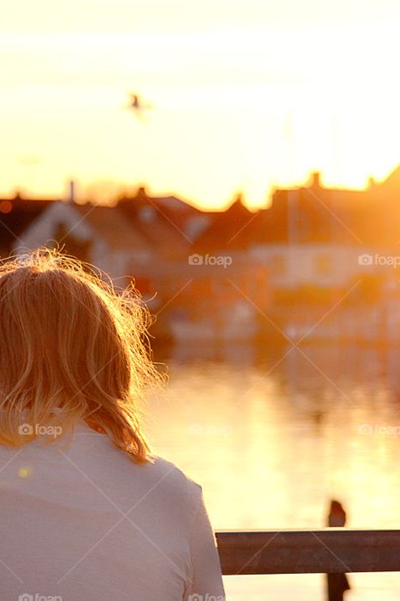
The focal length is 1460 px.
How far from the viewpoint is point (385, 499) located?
33.1 m

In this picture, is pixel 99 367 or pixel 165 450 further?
pixel 165 450

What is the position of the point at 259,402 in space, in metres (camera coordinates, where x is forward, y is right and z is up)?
(65.92, 2.68, -4.61)

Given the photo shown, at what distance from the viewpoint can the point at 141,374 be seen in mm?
2637

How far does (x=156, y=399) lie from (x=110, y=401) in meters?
59.8

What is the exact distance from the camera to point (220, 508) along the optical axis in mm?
30670

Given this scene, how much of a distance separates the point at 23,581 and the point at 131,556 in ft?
0.56

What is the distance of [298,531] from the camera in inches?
114

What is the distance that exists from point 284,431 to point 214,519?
24060mm

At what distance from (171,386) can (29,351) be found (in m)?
68.0

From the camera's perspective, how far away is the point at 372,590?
19.9m

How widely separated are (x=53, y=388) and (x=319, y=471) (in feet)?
122

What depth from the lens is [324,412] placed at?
2355 inches

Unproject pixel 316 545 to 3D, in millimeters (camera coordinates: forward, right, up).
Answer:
(2884, 230, -484)

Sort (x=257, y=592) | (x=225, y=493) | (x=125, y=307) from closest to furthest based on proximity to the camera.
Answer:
(x=125, y=307) < (x=257, y=592) < (x=225, y=493)

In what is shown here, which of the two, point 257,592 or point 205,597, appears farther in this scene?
point 257,592

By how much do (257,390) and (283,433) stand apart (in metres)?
24.7

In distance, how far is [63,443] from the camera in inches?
89.4

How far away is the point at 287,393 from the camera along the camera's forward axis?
251ft

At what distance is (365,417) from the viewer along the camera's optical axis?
183 ft

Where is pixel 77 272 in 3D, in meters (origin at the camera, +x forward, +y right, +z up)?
(2.49, -0.21, 0.05)

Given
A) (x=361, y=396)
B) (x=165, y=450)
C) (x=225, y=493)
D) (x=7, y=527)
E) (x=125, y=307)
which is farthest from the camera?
(x=361, y=396)
